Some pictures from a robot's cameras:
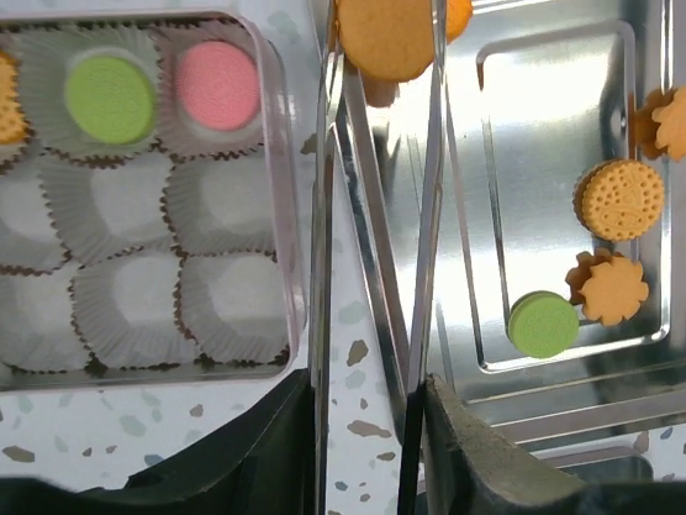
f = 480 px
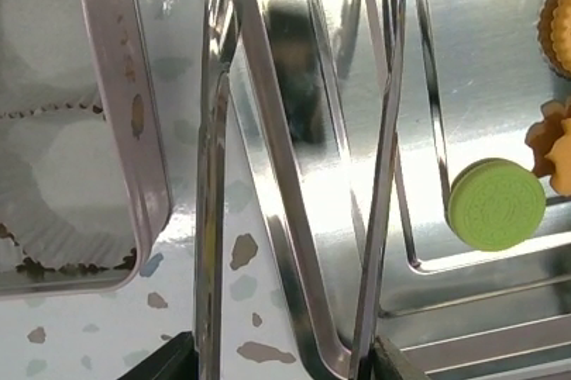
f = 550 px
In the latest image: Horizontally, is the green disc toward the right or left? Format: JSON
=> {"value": "right"}
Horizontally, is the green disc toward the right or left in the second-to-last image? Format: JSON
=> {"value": "left"}
